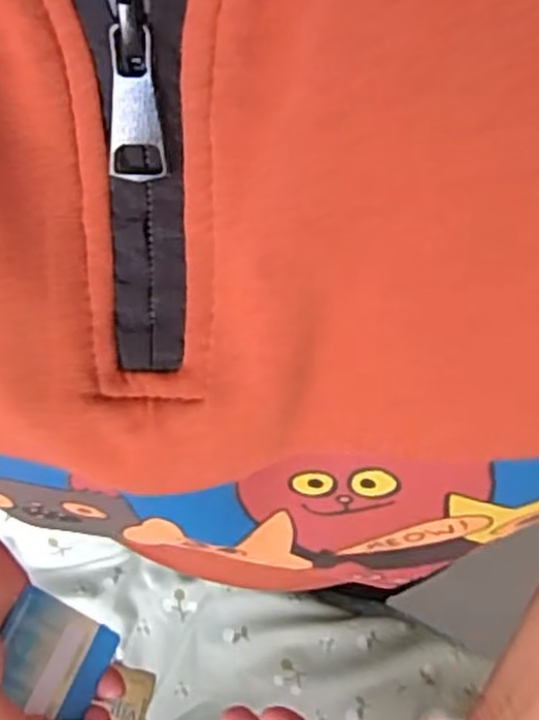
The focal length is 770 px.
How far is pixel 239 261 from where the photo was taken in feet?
0.52

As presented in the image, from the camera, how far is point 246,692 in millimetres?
588

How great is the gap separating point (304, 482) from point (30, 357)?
77 millimetres

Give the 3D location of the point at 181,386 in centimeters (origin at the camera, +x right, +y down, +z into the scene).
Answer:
(-2.0, 0.5, 17.0)

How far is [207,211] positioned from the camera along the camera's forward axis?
6.15 inches

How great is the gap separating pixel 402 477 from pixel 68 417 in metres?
0.08

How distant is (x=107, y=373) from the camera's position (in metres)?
0.17

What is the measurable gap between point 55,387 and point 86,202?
1.61 inches

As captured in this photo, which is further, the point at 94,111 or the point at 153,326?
the point at 153,326

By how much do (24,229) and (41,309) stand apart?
1.8cm

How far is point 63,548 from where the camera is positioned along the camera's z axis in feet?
1.96

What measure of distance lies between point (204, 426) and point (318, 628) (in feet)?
1.57

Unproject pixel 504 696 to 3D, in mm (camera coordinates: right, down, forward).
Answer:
(90, 131, 333)

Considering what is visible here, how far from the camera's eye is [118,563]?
0.61 meters

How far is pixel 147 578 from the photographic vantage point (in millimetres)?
607

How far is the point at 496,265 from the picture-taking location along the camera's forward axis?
0.15 metres

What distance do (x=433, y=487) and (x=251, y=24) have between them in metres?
0.12

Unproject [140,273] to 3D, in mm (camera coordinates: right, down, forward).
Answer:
(-29, -19, 165)

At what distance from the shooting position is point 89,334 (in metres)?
0.17
